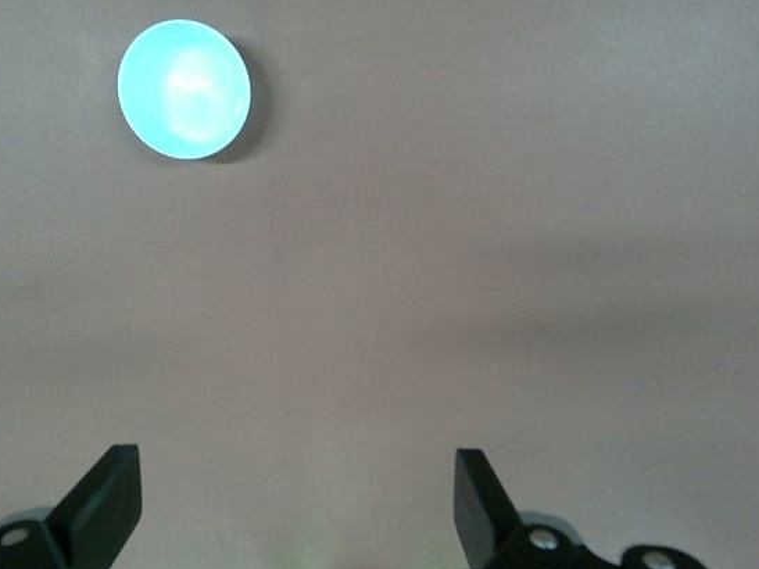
claw alignment to the light blue bowl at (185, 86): left: 5.3 in, up: 7.5 in
the light blue bowl distance to camera: 20.4 in
